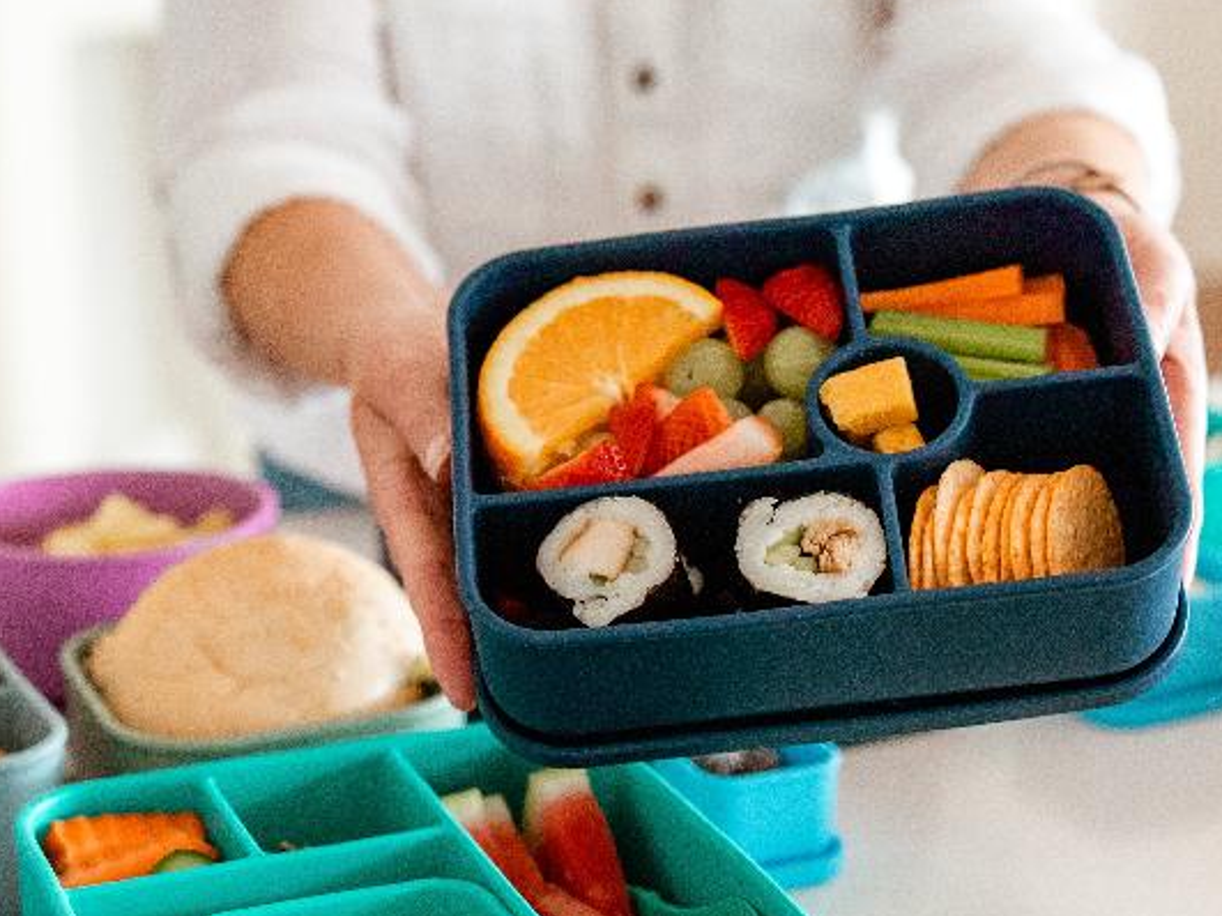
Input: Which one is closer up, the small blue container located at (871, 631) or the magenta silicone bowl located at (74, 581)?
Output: the small blue container
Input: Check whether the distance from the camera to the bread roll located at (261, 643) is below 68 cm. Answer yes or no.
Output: no
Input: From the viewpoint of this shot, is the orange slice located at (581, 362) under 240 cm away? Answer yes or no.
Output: yes
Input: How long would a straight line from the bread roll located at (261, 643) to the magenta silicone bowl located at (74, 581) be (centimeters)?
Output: 13.1 cm
